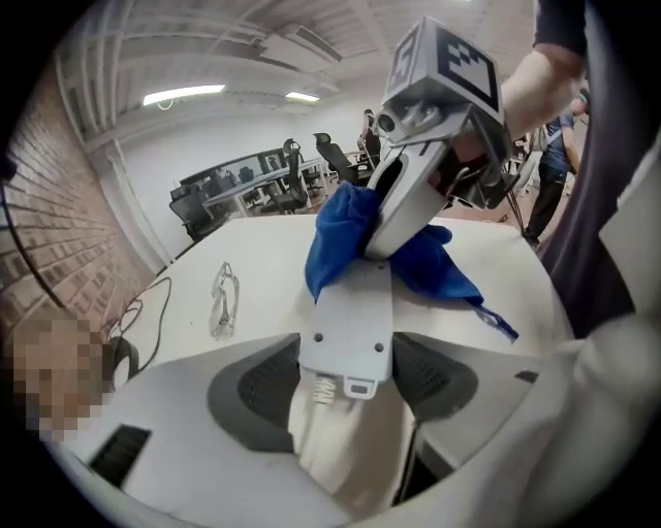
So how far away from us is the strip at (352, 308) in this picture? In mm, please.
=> The camera is 99 mm from the strip at (352, 308).
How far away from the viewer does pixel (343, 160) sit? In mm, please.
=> That's 1857 mm.
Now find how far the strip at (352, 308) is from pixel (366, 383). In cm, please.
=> My estimate is 4.5 cm.
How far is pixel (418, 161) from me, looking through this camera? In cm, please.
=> I'd estimate 8.9 cm.
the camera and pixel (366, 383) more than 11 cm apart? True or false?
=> false
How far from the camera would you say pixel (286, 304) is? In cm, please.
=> 16.4 cm or so.
